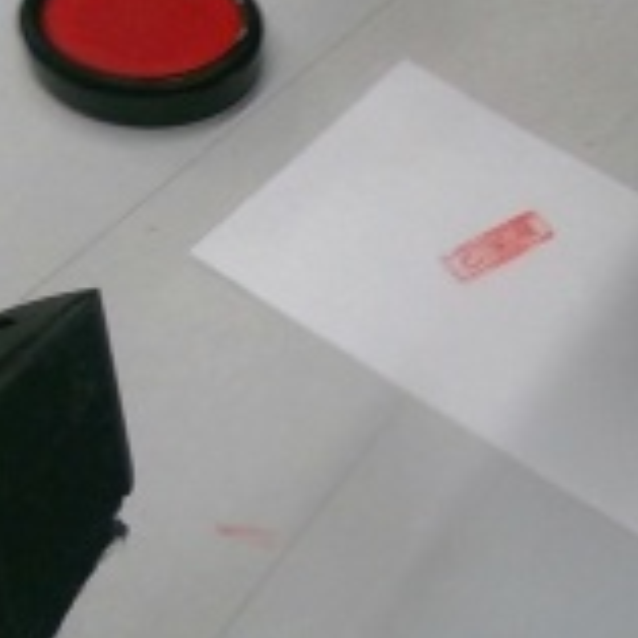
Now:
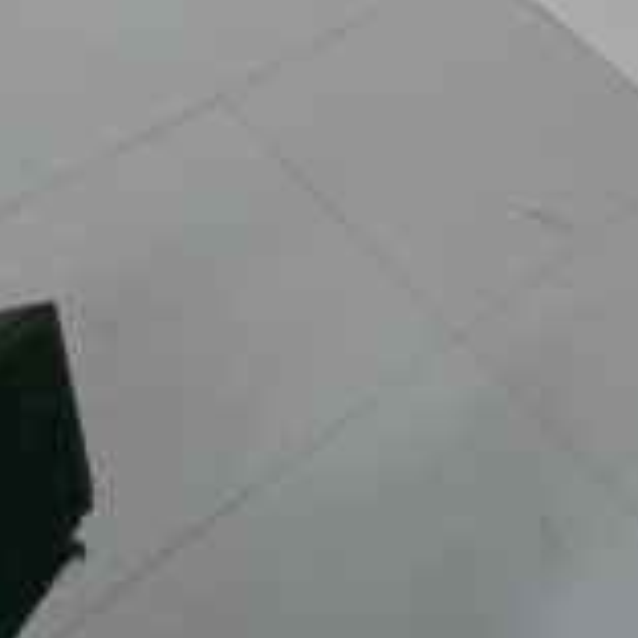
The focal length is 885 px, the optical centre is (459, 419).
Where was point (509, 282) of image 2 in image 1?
[209, 626]
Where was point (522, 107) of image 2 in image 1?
[196, 394]
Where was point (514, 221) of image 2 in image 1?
[204, 545]
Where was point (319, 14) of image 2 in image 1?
out of view
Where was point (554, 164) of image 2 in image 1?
[242, 458]
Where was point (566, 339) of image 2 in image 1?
out of view
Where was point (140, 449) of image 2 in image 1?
out of view
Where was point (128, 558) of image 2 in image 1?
out of view
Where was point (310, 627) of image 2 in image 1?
out of view
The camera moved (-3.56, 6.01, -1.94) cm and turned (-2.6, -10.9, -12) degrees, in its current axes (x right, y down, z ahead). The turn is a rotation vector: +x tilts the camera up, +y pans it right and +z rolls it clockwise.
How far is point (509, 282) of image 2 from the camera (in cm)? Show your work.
Match in image 1: (209, 626)
Lens distortion: small
Corrected for the turn = (209, 626) rotated by (2.6, 10.9, 12) degrees = (352, 541)
Shift in y = 541 - 282 = 259 px
Pixels from centre = 541 - 419 = 122 px
Depth = (focal length * move down - pixels from centre * move ahead) / shift = (885 * 6.01 - 122 * (-1.94)) / 259 = (5318.85 - (-236.68)) / 259 = 5555.53 / 259 = 21.4 cm
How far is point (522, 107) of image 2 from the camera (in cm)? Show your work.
Match in image 1: (196, 394)
Lens distortion: small
Corrected for the turn = (196, 394) rotated by (2.6, 10.9, 12) degrees = (384, 320)
Shift in y = 320 - 107 = 213 px
Pixels from centre = 320 - 419 = -99 px
Depth = (focal length * move down - pixels from centre * move ahead) / shift = (885 * 6.01 - (-99) * (-1.94)) / 213 = (5318.85 - 192.06) / 213 = 5126.79 / 213 = 24.1 cm
